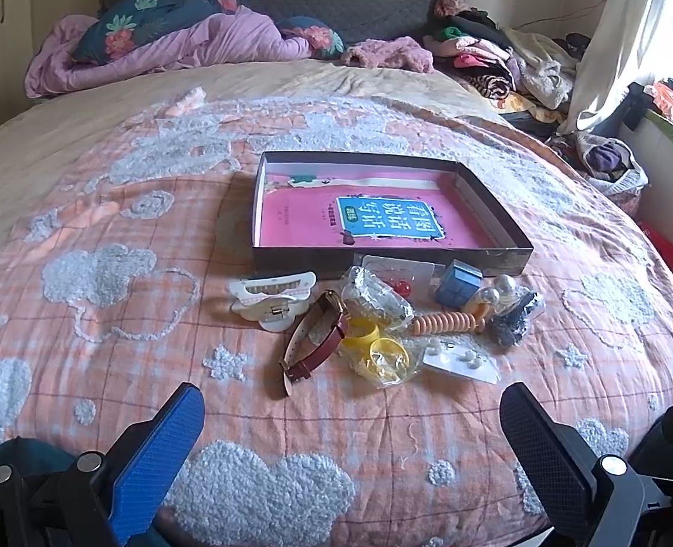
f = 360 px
A string stretched from the spot at [315, 135] to the spot at [602, 46] would measure 177.7 cm.
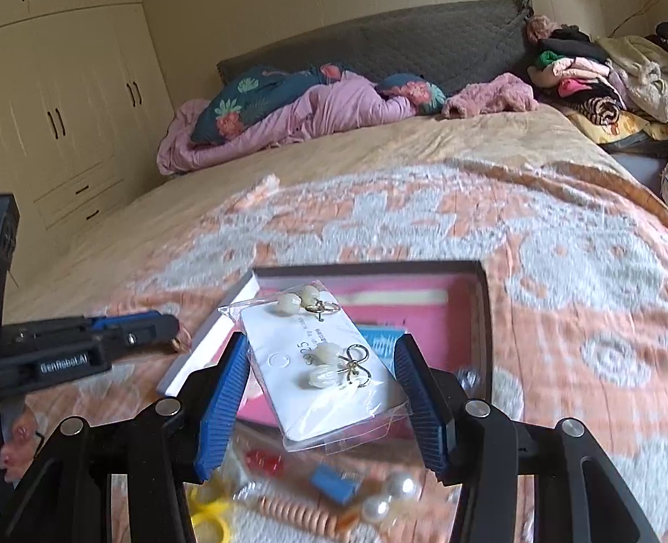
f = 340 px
A string stretched from the spot at [37, 159] to the spot at [489, 147] would measure 246.7 cm.
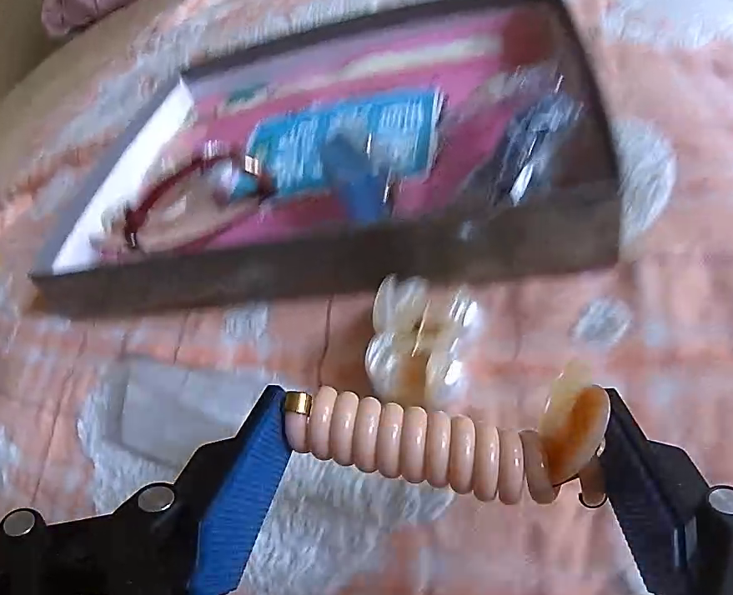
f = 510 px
A string stretched from the spot at [302, 552] to the spot at [425, 192] would measure 16.0 cm.
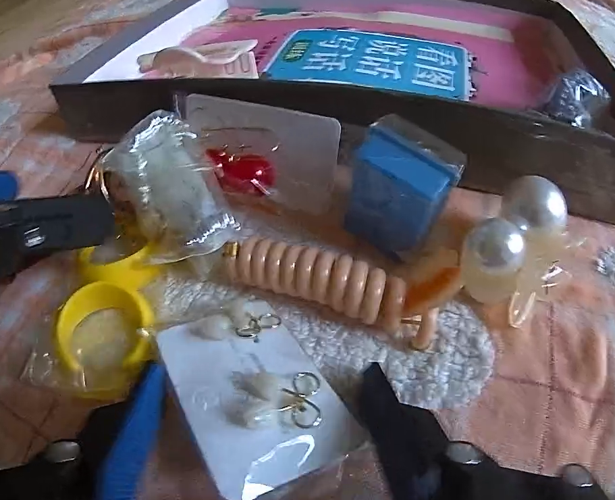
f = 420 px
A string stretched from the spot at [45, 137] to the spot at [544, 295] would measure 28.3 cm.
